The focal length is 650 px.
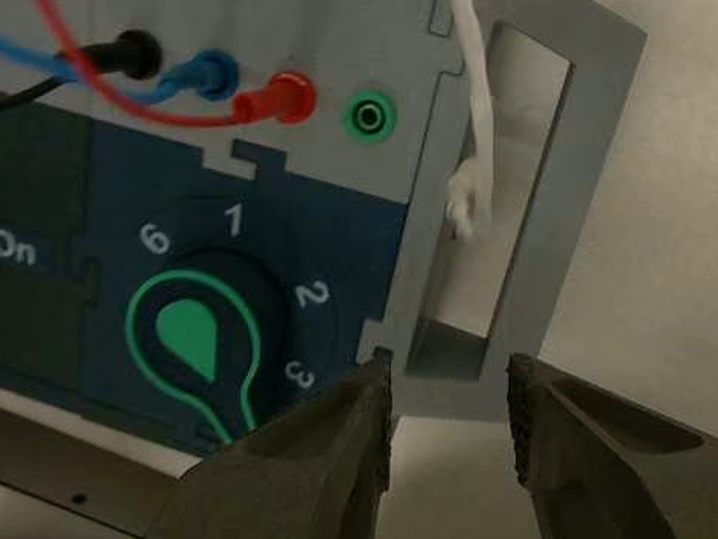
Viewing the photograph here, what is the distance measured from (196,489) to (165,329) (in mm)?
119

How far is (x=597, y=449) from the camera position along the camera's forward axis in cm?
8.7

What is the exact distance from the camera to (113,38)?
0.19 metres

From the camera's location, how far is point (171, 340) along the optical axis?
192 mm

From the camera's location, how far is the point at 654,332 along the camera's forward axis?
25.8cm

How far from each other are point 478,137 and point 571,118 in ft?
0.08

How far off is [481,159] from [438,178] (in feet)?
0.04

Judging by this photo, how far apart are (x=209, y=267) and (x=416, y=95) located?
0.247ft

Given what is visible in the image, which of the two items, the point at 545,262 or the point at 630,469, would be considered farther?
the point at 545,262

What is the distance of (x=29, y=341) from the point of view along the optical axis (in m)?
0.24

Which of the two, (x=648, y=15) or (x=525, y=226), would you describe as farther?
(x=648, y=15)

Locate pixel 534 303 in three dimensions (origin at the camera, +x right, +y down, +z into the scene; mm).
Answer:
(50, 10, 180)

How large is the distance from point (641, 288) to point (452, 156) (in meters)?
0.13

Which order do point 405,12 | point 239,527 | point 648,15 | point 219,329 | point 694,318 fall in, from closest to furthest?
point 239,527
point 405,12
point 219,329
point 648,15
point 694,318

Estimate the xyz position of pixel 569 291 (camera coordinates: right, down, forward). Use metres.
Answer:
(0.088, 0.009, 0.263)

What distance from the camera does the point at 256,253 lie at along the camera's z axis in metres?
0.20

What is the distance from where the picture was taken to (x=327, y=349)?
20.3 centimetres

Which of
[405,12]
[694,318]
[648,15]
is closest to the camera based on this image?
[405,12]

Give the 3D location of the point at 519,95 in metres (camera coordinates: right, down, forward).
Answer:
(0.054, -0.058, 0.210)

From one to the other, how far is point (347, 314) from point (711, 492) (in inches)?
5.28

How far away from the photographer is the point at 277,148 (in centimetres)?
18.7

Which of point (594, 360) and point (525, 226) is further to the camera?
point (594, 360)

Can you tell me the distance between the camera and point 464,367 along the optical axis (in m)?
0.20
